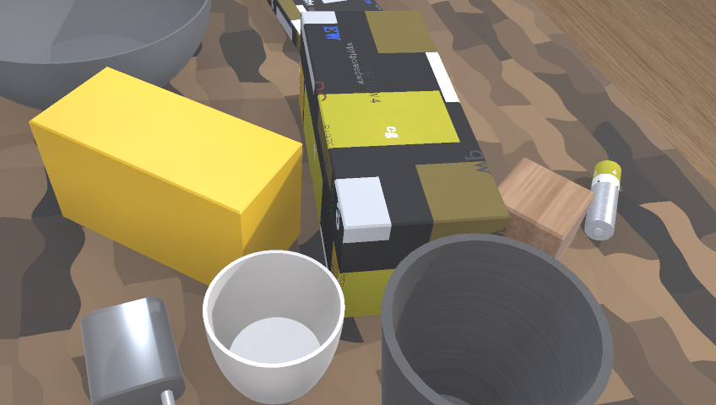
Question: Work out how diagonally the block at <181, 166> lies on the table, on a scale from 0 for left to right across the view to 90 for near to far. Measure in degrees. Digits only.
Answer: 26

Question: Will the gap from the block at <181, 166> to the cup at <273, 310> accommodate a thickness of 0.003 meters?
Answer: Yes.

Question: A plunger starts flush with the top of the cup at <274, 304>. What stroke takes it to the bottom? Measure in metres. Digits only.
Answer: 0.037

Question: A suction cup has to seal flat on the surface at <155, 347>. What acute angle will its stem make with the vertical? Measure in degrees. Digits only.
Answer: 4

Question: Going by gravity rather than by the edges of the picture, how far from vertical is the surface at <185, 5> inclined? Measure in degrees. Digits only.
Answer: 30

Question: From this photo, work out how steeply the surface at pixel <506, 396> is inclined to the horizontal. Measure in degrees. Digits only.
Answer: 83

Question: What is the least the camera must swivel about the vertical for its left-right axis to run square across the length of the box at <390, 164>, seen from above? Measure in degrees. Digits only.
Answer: 14

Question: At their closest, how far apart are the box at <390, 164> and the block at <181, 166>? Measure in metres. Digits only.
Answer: 0.010

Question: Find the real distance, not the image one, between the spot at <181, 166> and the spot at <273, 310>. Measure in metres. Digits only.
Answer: 0.073

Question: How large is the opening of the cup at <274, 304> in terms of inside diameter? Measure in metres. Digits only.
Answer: 0.049

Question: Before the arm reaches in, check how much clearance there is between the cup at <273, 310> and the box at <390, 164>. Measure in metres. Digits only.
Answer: 0.006

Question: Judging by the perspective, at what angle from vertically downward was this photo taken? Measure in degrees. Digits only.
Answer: 44

